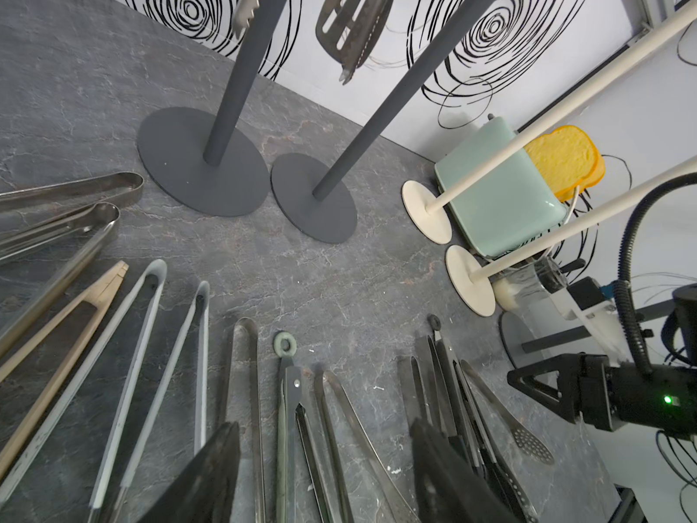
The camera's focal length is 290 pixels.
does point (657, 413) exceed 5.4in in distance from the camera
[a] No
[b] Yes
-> b
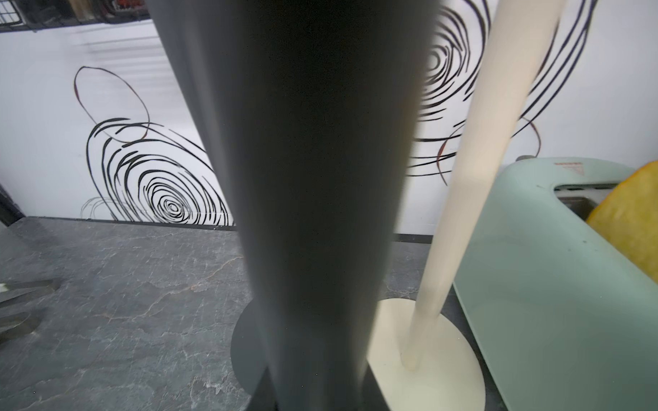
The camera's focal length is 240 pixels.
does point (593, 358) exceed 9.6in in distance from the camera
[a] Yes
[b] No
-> b
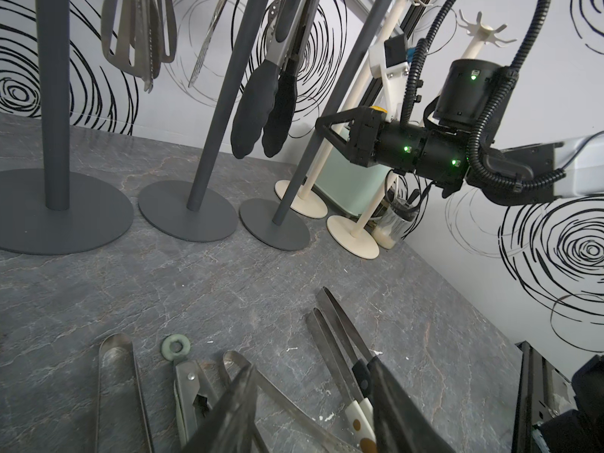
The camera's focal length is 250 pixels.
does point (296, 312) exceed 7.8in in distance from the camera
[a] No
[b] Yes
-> b
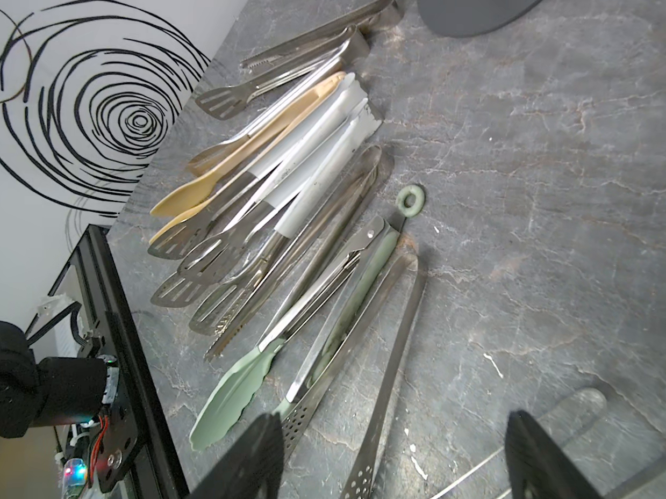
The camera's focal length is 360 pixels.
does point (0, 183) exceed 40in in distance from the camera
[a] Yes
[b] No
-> b
